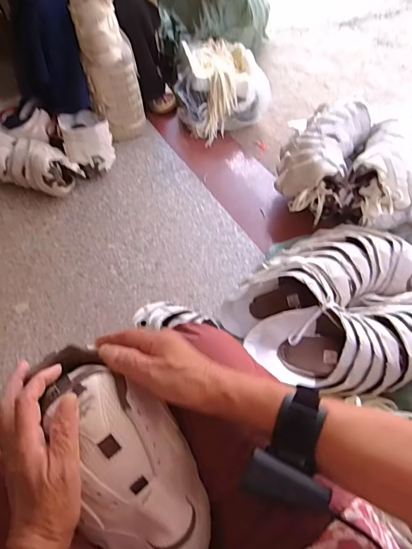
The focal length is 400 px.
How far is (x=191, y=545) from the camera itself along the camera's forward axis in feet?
1.201

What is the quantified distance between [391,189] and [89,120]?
0.964 meters

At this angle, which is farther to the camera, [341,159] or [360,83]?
[360,83]

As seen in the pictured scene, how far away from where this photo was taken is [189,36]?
1526 mm

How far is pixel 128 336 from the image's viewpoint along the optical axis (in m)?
0.405

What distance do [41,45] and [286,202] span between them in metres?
0.849

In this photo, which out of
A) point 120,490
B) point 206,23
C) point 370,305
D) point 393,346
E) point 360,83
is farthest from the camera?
point 360,83

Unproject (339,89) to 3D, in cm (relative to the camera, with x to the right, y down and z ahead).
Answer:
(60.2, -83.1, 178.0)

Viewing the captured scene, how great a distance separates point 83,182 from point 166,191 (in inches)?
10.59

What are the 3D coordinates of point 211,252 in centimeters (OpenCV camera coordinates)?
(1.7, -6.2, 109.8)

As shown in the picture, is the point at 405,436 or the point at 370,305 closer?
the point at 405,436

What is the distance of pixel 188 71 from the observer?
139.3cm

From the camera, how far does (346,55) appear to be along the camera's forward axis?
2.015m

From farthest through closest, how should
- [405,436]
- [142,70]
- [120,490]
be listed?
1. [142,70]
2. [120,490]
3. [405,436]

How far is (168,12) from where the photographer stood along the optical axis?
1.605m

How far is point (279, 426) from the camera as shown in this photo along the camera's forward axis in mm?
333

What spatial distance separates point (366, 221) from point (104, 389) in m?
0.916

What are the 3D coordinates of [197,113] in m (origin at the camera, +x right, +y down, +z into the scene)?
(-0.029, -0.564, 1.389)

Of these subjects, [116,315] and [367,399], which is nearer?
[367,399]

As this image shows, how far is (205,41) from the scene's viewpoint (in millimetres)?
1526

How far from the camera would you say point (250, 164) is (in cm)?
133.3

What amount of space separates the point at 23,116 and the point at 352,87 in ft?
4.594

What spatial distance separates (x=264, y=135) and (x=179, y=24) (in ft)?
1.930
